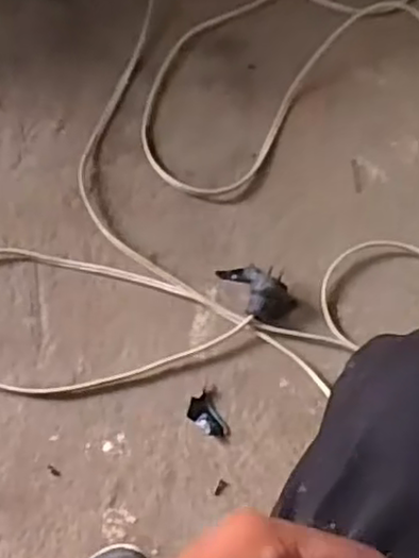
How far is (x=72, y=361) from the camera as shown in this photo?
2.426ft

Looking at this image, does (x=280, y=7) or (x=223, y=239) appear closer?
(x=223, y=239)

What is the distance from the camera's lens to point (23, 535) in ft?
2.200

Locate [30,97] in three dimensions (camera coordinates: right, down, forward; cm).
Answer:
(-19.9, -19.6, 86.7)

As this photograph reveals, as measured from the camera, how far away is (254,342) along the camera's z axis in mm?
736

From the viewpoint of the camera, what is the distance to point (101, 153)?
32.45 inches

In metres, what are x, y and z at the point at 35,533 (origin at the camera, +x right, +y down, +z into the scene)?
(-0.166, 0.240, 0.668)

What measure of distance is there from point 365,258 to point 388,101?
0.193m

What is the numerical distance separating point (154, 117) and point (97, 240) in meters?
0.151

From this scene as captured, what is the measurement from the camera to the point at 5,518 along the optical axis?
683 mm

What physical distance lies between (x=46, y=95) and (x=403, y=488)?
69.7cm

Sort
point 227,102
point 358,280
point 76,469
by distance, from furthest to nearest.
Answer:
point 227,102, point 358,280, point 76,469

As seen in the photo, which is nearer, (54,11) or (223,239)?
(223,239)

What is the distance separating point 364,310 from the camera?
2.451 feet

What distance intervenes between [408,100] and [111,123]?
1.063 ft

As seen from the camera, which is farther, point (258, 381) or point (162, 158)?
point (162, 158)

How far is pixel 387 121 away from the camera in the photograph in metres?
0.846

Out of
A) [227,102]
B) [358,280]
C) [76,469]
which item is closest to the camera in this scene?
[76,469]

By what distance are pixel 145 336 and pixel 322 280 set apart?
0.191 metres

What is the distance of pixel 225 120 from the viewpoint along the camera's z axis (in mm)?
843

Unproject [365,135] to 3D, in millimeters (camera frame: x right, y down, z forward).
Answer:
(169, -151, 843)

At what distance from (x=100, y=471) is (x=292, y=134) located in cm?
42.4

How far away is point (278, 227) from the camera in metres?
0.796
